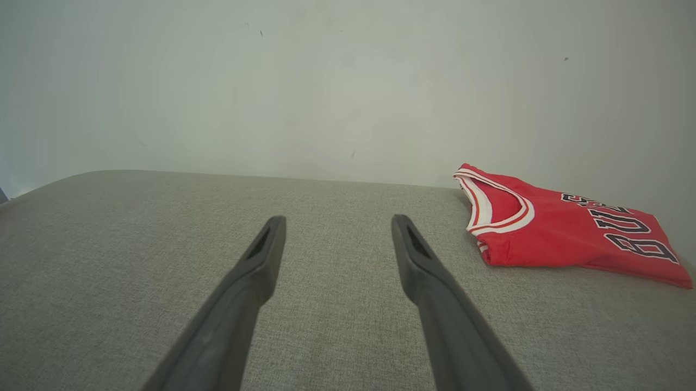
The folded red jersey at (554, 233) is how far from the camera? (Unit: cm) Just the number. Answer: 26.1
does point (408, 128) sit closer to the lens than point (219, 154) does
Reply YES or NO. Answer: YES
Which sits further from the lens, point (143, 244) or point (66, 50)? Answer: point (66, 50)
